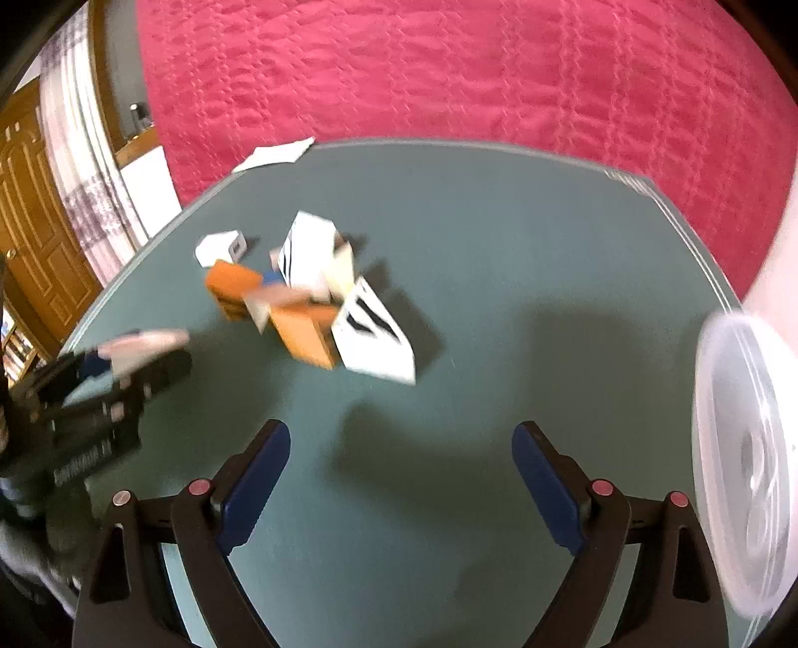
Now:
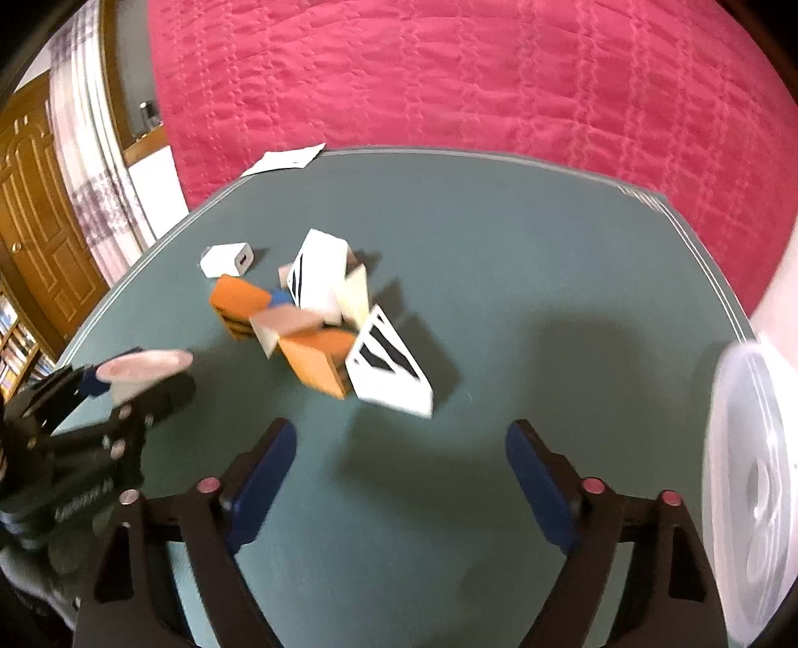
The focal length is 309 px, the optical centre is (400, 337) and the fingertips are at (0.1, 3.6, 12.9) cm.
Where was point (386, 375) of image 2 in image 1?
[371, 340]
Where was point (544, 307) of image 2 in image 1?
[530, 286]
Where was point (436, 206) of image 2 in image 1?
[422, 192]
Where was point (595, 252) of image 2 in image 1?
[579, 232]
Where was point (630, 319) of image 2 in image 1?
[617, 299]
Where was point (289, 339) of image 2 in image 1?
[279, 310]
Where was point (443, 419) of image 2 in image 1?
[428, 386]
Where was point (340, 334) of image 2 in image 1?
[328, 309]
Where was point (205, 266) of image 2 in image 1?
[200, 254]
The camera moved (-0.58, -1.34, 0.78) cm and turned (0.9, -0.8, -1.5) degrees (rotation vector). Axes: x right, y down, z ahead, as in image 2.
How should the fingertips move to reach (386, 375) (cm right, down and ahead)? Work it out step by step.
Same point in image 1: (371, 340)
Lens distortion: small
Without the rotation = (371, 340) rotated by (-0.9, 0.8, 1.5) degrees = (375, 344)
Disparity in y = 344 - 375 = -31 px
Pixels from centre = 344 - 337 = 7 px
Depth = (focal length × move down - pixels from centre × move ahead) / disparity = (309 × (-1.34) - 7 × 0.78) / (-31) = (-414.06 - 5.46) / (-31) = -419.52 / (-31) = 13.5 cm
Right of the camera = (x - centre x) × depth / focal length = (386 - 400) × 13.5 / 309 = -0.6 cm
Down from the camera = (y - centre y) × depth / focal length = (375 - 337) × 13.5 / 309 = 1.7 cm
Offset = (right, down, depth) - fingertips = (-0.6, 1.7, 13.5) - (0.1, 3.6, 12.9) = (-0.7, -1.9, 0.6) cm
Would closing now pinch that exact spot? maybe
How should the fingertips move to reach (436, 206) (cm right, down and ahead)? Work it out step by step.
Same point in image 1: (422, 192)
Lens distortion: small
Without the rotation = (422, 192) rotated by (-0.9, 0.8, 1.5) degrees = (430, 198)
Disparity in y = 198 - 206 = -8 px, too small to triangulate
Depth by eye ≈ 30.1 cm
Right of the camera ≈ 3.8 cm
Down from the camera ≈ -13.8 cm
Offset = (right, down, depth) - fingertips = (3.8, -13.8, 30.1) - (0.1, 3.6, 12.9) = (3.7, -17.4, 17.2) cm
Would closing now pinch that exact spot? no
